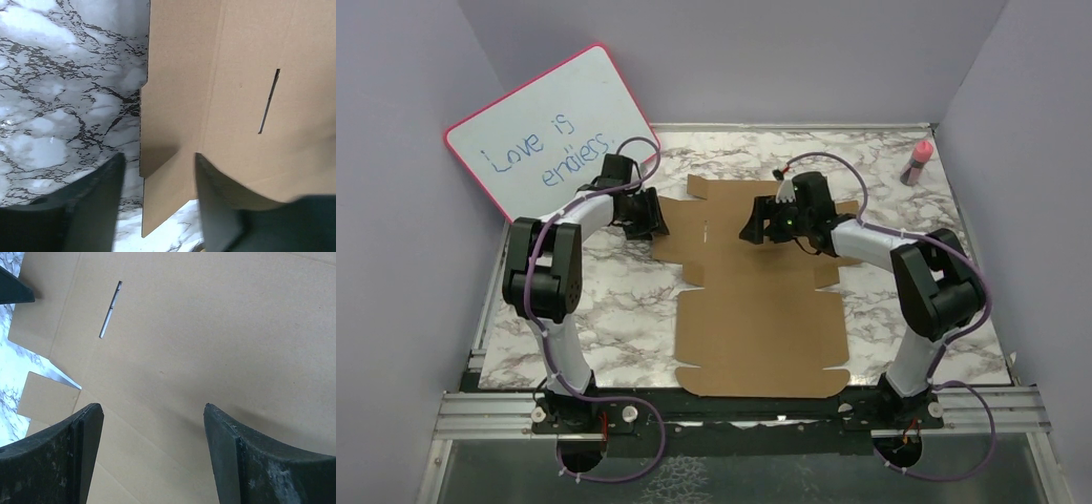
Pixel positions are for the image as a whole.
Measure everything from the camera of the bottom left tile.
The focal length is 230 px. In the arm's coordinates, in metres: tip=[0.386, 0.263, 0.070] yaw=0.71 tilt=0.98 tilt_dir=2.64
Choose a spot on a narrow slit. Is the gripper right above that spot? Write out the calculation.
Narrow slit: pixel (110, 309)
Going straight down, the gripper lands at: (183, 402)
Gap right in the image ~ -0.077 m
Gap up in the image ~ 0.093 m
Image right, in the arm's axes = (cos(yaw), sin(yaw)) = (cos(0.71), sin(0.71)) = (0.758, 0.652)
Image up, in the arm's axes = (-sin(yaw), cos(yaw)) = (-0.652, 0.758)
Move = gap right * image right + gap up * image up = -0.077 * (0.758, 0.652) + 0.093 * (-0.652, 0.758) = (-0.119, 0.020) m
New position = tip + move = (0.386, 0.263) + (-0.119, 0.020) = (0.267, 0.283) m
Length of the move = sqrt((-0.119)**2 + 0.020**2) = 0.121 m
Lined up (within 0.02 m)? 0.121 >= 0.02, so no
